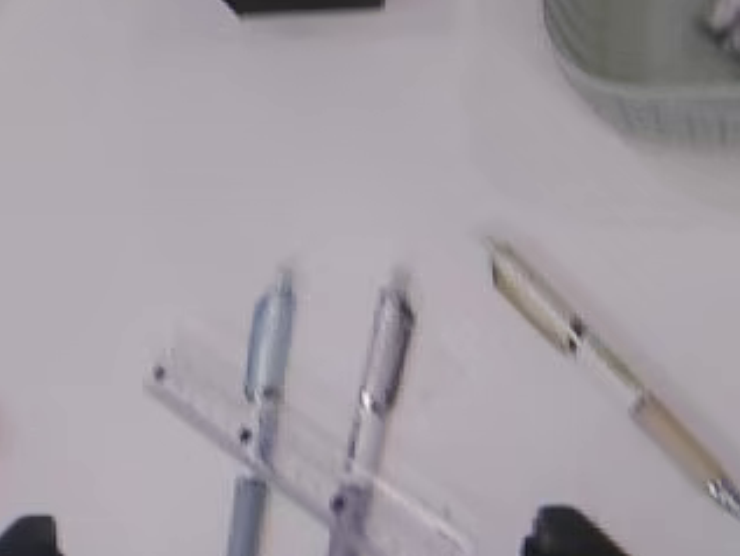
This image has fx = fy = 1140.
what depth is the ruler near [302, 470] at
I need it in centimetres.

Depth: 47.5cm.

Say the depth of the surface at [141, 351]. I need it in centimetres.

Depth: 51.4cm.

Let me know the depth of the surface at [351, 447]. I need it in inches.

Depth: 18.5in.

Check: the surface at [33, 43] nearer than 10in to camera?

no

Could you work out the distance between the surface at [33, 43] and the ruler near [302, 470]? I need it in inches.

Estimated: 10.2in.

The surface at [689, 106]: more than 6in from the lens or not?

yes

